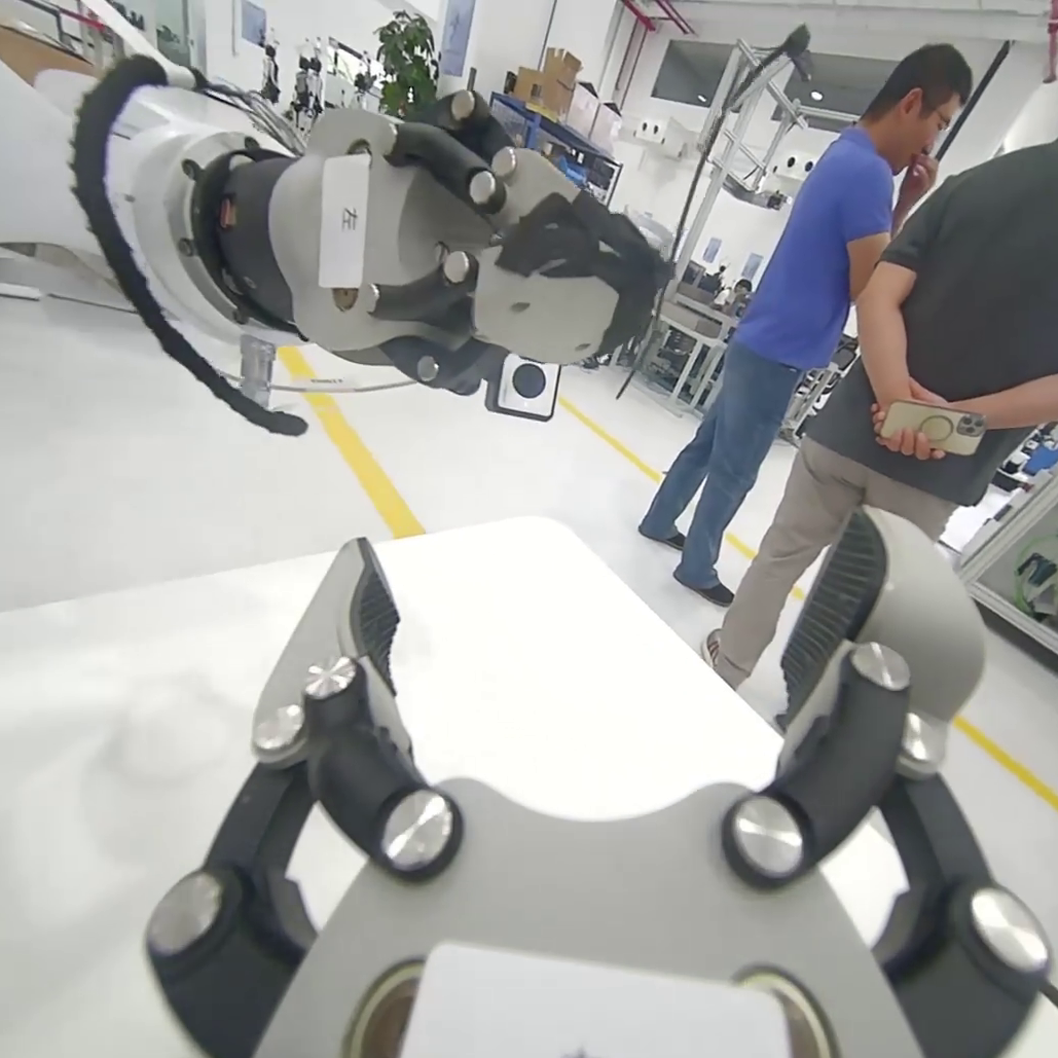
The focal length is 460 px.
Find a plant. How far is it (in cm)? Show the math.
Pixel: (408, 55)
Edge pixels: (382, 65), (437, 62)
Span in the image = √((437 − 382)² + (65 − 62)²) = 55 px
True span ≈ 50.5 cm
Distance from the camera = focal length × true span ÷ span in the image = 460 × 50.5 ÷ 55 = 422.4 cm
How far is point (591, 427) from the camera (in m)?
2.936
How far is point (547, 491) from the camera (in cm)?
206.7
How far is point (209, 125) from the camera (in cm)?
15.5
